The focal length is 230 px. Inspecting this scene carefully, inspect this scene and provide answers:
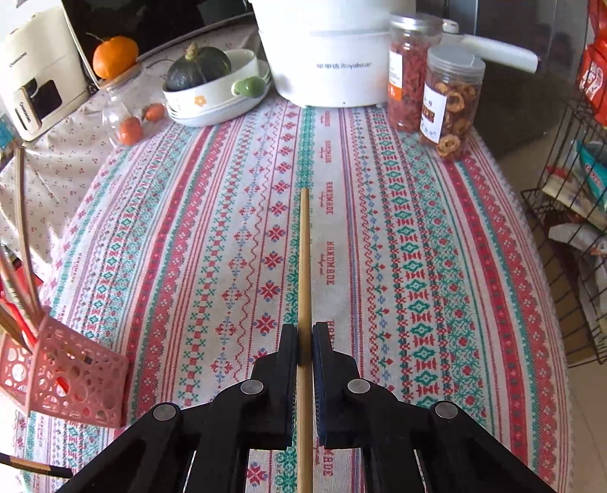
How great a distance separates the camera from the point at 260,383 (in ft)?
0.258

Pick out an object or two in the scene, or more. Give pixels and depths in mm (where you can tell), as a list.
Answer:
- wire rack (569, 228)
- pink holder (76, 376)
- white pot (334, 57): 271 mm
- dark squash (198, 67): 313 mm
- wooden chopstick (304, 258)
- glass jar (125, 110)

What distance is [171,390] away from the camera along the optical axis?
187 millimetres

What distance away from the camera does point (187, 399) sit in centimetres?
18.2

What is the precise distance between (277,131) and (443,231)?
24.0 cm

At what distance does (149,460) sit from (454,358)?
0.194 metres

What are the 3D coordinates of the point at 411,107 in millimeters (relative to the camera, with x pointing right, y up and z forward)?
(124, 171, 276)

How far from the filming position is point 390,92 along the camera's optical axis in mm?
287

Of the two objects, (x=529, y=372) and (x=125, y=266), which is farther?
(x=125, y=266)

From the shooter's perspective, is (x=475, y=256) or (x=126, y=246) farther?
(x=126, y=246)

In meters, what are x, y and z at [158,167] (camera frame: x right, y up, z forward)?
(-0.208, 0.124, 0.345)

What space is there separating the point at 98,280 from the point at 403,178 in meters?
0.357

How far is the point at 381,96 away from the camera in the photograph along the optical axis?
318 millimetres

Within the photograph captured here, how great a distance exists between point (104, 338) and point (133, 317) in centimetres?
4.3

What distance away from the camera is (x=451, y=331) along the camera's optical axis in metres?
0.183

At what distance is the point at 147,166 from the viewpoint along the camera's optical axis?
351 millimetres

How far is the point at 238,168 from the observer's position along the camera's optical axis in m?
0.313

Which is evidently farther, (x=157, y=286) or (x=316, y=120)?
(x=316, y=120)
